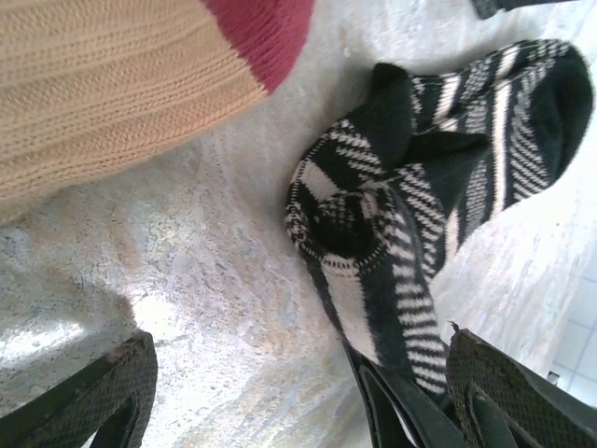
The horizontal and vertical correction to target the black-and-white striped knit sock at pixel (519, 107) is 4 inches to the right and 2 inches up.
Looking down the gripper's axis, the fingertips are behind the black-and-white striped knit sock at pixel (519, 107) by 5 inches.
